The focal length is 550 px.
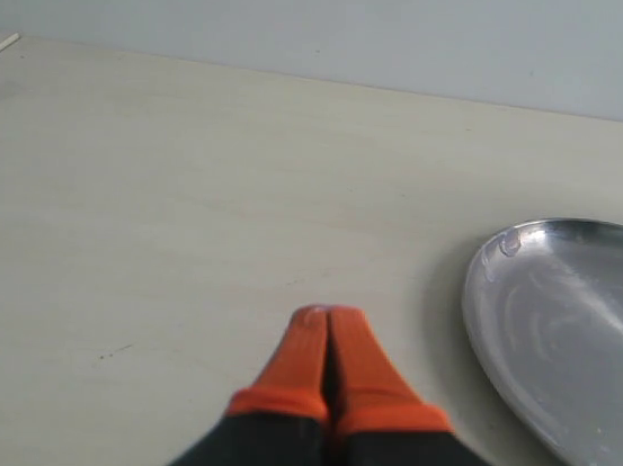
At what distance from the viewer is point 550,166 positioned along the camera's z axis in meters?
0.546

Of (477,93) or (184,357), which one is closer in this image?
(184,357)

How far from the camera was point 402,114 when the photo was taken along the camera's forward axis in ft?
1.966

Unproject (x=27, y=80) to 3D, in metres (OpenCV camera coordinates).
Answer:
(-0.282, -0.152, 0.559)

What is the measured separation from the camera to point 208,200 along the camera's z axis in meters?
0.436

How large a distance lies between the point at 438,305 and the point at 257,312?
0.399 feet

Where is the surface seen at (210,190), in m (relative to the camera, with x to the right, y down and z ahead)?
(-0.081, -0.034, 0.447)

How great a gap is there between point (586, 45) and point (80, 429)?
59.9 centimetres

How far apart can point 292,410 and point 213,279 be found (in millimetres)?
298

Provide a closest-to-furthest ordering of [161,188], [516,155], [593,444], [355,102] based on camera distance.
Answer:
[593,444] < [161,188] < [516,155] < [355,102]

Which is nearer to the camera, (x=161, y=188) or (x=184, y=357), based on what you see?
(x=184, y=357)

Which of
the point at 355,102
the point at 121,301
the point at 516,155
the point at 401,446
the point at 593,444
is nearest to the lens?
the point at 401,446

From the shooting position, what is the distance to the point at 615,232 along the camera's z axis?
439 millimetres

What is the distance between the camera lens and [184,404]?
0.297 metres

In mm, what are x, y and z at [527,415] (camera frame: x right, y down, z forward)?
(113, 95, 294)

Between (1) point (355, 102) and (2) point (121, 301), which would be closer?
(2) point (121, 301)

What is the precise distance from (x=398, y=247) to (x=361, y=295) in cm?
6.3

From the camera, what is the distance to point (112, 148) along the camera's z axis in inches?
18.92

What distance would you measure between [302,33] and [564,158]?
0.312 m

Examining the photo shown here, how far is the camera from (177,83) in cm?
59.3

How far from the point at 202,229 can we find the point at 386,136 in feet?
0.769

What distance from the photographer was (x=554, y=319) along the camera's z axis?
14.61 inches

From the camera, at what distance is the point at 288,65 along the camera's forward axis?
0.640m
